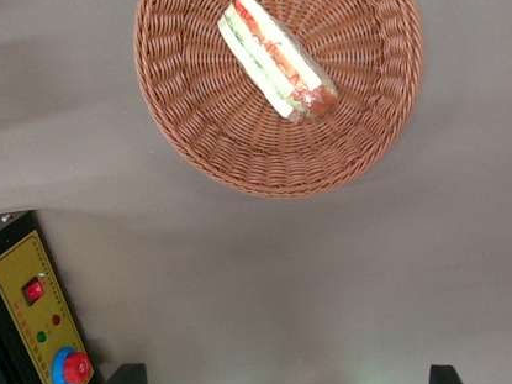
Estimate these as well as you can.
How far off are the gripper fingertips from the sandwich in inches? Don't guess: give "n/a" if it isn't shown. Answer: 13.6 in
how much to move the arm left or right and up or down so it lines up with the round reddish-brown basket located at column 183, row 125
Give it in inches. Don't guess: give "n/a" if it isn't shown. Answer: left: 5.7 in, up: 3.7 in
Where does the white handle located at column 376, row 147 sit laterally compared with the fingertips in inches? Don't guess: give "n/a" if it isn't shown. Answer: n/a
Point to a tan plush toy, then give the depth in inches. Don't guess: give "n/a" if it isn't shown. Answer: n/a
